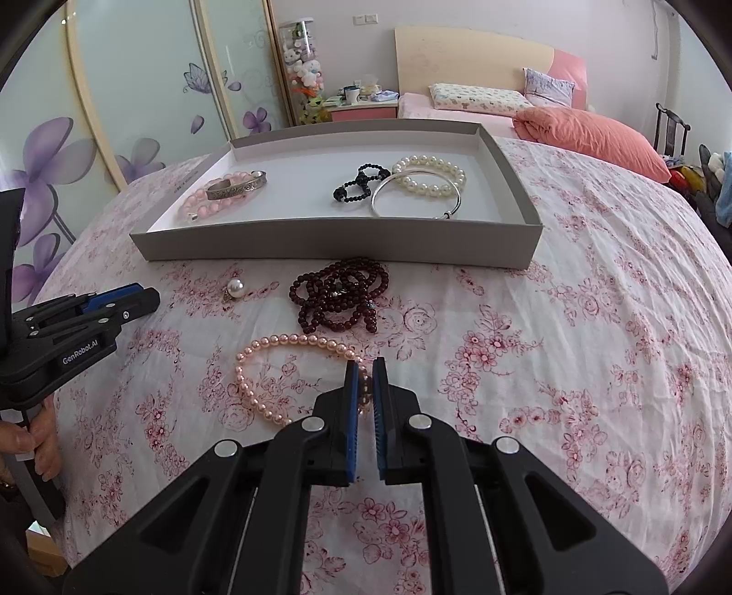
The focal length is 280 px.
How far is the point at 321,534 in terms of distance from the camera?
0.271 feet

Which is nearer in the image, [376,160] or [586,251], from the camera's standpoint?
[586,251]

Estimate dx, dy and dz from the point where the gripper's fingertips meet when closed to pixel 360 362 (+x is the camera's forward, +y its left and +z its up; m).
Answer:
(0.001, 0.003, 0.006)

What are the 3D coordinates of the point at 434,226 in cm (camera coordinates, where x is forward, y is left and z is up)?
(14.3, -3.7, 3.7)

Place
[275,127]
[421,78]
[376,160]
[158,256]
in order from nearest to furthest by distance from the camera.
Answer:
1. [158,256]
2. [376,160]
3. [421,78]
4. [275,127]

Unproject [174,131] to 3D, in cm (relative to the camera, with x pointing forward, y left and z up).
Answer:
(87.3, 84.8, 73.6)

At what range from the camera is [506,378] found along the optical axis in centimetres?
11.8

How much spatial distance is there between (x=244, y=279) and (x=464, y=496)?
0.575ft

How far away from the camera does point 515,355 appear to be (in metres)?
0.125

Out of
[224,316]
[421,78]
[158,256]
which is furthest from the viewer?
[421,78]

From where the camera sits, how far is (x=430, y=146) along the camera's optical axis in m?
0.280

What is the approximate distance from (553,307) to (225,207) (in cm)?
28.3

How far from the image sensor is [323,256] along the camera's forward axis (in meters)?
0.177

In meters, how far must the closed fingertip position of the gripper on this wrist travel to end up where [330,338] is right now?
0.028

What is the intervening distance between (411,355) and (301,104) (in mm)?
2204

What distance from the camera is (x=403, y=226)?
0.147m

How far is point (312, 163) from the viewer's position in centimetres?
28.1

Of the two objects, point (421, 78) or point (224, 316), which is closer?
point (224, 316)

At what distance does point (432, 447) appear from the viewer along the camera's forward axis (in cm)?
6.6

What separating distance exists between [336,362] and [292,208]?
149mm

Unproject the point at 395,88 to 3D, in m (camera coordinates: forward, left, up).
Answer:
(1.668, -0.224, 1.551)

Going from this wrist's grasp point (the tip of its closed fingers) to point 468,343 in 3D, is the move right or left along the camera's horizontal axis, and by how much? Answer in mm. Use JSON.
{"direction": "right", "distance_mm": 50}

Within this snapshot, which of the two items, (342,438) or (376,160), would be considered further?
(376,160)

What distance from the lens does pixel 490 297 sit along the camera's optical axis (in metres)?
0.149

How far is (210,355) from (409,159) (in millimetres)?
238

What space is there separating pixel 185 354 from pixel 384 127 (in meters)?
0.300

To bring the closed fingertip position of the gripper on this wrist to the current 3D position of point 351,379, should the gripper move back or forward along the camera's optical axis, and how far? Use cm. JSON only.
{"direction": "back", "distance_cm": 2.7}
